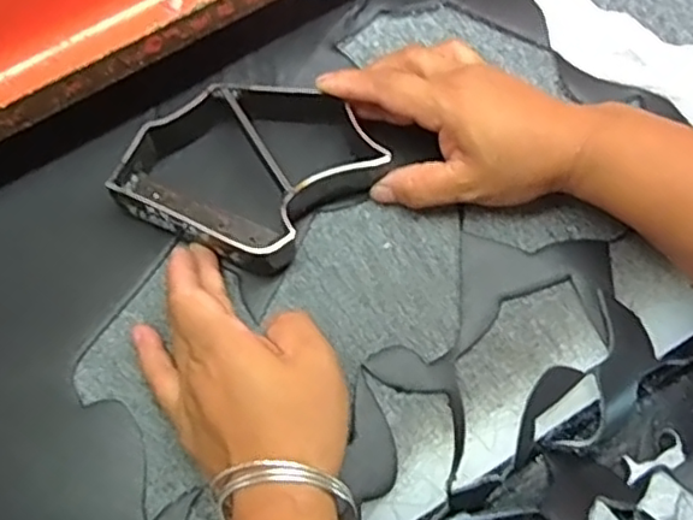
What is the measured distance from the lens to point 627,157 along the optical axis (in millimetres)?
368

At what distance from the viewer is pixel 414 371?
1.285ft

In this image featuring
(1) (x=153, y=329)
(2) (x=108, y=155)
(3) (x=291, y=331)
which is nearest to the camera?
(3) (x=291, y=331)

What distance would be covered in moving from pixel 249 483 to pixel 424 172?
0.631 ft

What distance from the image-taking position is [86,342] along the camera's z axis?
40.1cm

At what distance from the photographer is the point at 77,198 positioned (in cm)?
45.2

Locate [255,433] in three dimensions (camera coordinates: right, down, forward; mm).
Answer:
(-41, 78, 322)

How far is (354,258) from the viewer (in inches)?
16.46

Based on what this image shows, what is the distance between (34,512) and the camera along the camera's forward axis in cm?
36.7

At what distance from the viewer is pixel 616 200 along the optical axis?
0.377 meters

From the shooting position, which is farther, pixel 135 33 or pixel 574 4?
pixel 574 4

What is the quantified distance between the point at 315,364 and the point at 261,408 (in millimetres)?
33

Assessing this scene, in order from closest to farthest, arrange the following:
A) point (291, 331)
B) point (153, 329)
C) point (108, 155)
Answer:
point (291, 331) → point (153, 329) → point (108, 155)

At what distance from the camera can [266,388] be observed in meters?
0.326

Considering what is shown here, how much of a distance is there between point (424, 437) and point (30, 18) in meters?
0.301

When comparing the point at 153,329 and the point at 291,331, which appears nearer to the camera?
the point at 291,331

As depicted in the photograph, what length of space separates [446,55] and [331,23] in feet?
0.271

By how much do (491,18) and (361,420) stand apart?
27.7 cm

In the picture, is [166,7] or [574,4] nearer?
[166,7]

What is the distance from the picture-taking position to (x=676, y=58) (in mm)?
455

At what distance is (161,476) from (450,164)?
227mm

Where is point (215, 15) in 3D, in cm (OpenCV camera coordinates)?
(-7.5, -14.0, 41.2)

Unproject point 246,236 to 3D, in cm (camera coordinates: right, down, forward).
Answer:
(-5.6, -1.3, 39.9)
